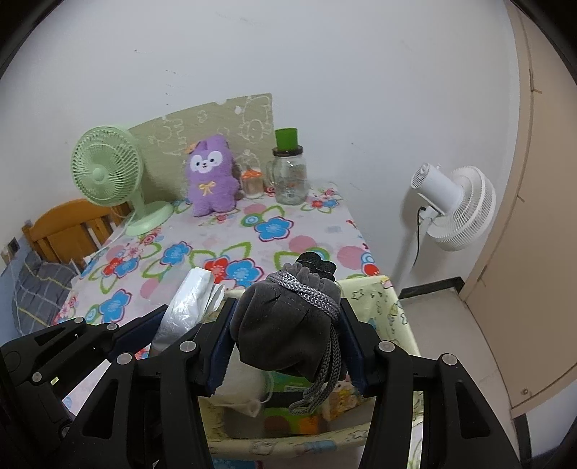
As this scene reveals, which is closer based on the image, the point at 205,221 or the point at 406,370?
the point at 406,370

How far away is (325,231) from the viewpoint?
17.92 inches

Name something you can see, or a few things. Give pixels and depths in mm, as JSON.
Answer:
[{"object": "basket", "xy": [393, 306], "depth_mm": 189}, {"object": "grey pouch", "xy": [289, 324], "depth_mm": 89}]

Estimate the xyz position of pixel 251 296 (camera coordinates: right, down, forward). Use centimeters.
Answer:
(-1.6, 2.2, 9.9)

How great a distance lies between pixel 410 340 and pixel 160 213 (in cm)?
64.7

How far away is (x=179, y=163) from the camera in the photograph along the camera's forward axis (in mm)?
597

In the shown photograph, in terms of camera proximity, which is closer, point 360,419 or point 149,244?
point 360,419

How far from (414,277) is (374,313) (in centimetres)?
100.1

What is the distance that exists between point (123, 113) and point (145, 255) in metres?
0.473

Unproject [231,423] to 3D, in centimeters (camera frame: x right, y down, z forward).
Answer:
(-5.5, 17.6, 16.6)

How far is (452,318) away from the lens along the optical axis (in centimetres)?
97.0

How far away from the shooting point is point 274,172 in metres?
0.519

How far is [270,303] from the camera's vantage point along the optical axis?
9.4cm

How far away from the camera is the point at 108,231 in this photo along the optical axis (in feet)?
2.230

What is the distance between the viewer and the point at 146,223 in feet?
1.737

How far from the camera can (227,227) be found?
1.637ft

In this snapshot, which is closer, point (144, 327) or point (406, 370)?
point (406, 370)

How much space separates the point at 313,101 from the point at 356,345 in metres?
0.622
